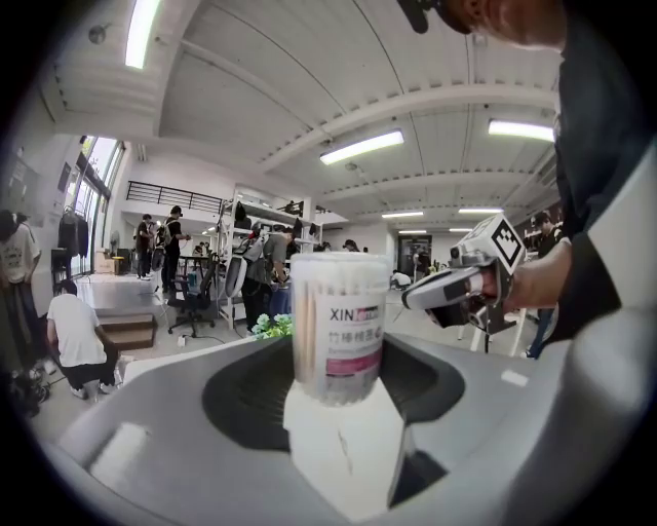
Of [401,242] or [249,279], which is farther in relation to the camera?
[401,242]

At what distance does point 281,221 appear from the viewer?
3112 millimetres

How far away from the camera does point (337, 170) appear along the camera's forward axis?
2.88 meters

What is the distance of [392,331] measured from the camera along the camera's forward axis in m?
2.21

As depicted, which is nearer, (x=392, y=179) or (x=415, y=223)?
(x=392, y=179)

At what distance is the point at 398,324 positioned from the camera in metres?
2.49

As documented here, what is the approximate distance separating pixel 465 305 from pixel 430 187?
4.05m

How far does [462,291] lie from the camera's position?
15.5cm

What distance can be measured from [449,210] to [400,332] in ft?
13.61

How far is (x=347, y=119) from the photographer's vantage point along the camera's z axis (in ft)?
4.82

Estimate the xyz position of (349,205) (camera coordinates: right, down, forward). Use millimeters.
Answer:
(642, -1792, 4801)

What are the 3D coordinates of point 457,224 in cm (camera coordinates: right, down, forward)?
(487.8, -141.3, 483.3)

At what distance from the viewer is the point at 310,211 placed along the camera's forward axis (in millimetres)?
3899

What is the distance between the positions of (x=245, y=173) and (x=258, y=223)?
1176mm

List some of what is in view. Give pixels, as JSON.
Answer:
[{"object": "lidded cotton swab container", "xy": [338, 318]}]

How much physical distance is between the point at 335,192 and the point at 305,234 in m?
1.46

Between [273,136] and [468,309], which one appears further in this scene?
[273,136]

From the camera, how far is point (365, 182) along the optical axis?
3316mm
